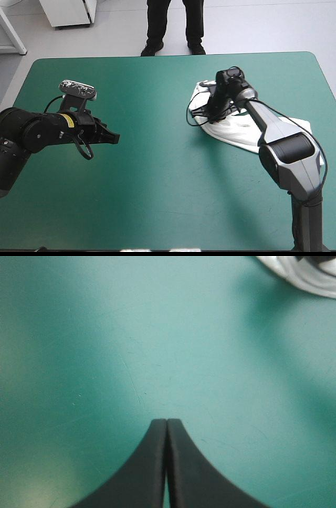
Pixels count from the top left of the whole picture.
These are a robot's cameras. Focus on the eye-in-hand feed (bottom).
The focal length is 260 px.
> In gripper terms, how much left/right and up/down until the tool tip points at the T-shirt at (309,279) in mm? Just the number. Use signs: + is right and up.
(226, 57)
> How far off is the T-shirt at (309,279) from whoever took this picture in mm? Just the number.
409
